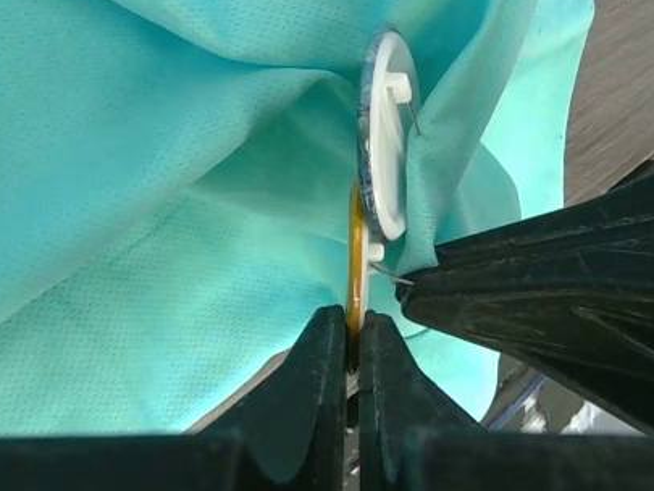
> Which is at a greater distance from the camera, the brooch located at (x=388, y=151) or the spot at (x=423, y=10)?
spot at (x=423, y=10)
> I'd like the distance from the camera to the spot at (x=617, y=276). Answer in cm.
12.2
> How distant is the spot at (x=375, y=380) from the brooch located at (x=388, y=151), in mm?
49
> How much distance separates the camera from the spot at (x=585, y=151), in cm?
33.1
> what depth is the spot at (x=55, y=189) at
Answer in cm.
14.0
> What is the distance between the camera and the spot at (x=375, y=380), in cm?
10.3
